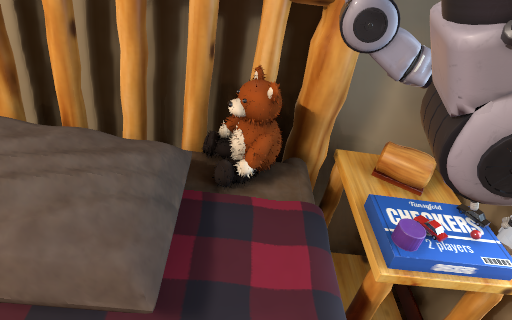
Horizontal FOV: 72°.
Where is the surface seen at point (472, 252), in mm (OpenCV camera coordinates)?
(464, 198, 752)

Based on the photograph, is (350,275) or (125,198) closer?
(125,198)

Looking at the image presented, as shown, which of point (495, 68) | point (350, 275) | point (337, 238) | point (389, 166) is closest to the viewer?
point (495, 68)

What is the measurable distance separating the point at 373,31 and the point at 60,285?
23.19 inches

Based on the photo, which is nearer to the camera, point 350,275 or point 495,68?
point 495,68

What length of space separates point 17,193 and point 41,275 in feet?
0.46

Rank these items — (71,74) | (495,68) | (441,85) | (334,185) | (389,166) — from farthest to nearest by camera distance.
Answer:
(334,185) → (389,166) → (71,74) → (441,85) → (495,68)

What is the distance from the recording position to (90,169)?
0.59m

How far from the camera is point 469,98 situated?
21.3cm

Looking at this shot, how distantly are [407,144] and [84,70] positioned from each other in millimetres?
1018

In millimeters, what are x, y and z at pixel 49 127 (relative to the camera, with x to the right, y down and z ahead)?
(-409, -64, 697)

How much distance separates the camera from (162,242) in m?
0.55

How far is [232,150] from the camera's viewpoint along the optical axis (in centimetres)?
87.0

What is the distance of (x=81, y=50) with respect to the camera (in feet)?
3.16

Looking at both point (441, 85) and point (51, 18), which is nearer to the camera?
point (441, 85)

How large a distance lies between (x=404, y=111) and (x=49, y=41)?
0.99m

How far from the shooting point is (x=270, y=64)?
2.847 ft

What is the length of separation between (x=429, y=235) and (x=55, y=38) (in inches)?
37.98

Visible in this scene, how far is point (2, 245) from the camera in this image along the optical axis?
461 millimetres

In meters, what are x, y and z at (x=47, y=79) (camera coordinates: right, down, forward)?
(-0.599, -0.231, 1.010)

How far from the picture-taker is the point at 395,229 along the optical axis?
737mm

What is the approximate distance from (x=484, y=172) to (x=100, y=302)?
0.46 meters

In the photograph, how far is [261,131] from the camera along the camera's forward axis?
0.81 meters
